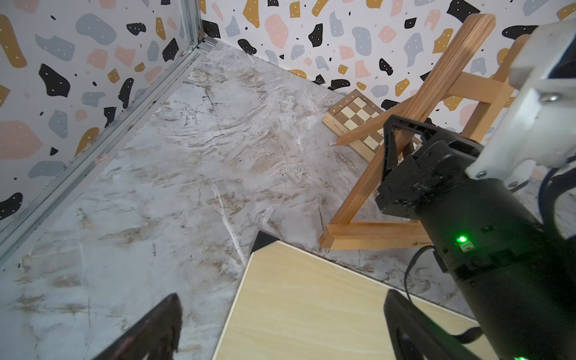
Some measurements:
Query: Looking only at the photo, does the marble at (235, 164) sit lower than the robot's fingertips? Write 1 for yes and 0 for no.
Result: 0
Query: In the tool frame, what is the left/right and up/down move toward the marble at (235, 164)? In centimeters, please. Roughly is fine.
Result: 8 cm left, 3 cm down
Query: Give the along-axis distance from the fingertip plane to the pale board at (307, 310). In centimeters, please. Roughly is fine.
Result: approx. 11 cm
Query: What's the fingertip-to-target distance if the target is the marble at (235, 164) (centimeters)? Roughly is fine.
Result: approx. 28 cm
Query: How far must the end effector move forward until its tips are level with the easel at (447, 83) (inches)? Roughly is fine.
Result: approx. 5 in
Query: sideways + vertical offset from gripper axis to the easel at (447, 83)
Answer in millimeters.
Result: 143 mm right, 85 mm up
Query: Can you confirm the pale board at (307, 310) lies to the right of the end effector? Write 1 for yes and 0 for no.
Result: 1
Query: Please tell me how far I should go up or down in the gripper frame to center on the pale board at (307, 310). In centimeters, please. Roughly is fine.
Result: 17 cm down
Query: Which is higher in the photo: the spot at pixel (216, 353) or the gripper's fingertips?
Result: the gripper's fingertips
